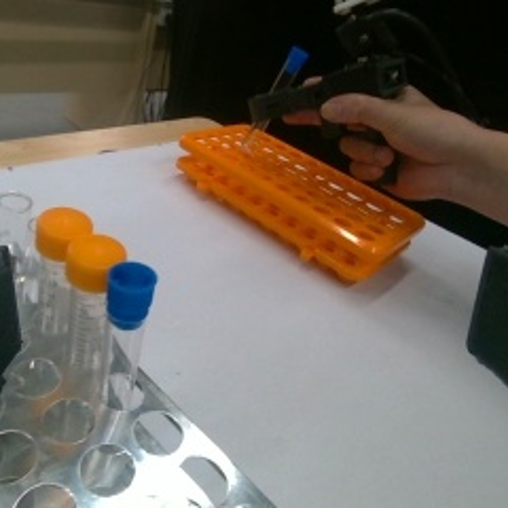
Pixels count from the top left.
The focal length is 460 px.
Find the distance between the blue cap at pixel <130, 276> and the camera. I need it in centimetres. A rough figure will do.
approximately 16 centimetres
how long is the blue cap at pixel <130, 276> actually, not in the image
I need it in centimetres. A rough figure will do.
approximately 2 centimetres
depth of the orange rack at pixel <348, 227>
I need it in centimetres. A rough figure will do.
approximately 40 centimetres
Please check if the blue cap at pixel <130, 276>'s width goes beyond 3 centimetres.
no
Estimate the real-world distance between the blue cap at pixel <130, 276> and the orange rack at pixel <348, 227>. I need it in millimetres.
approximately 291 millimetres
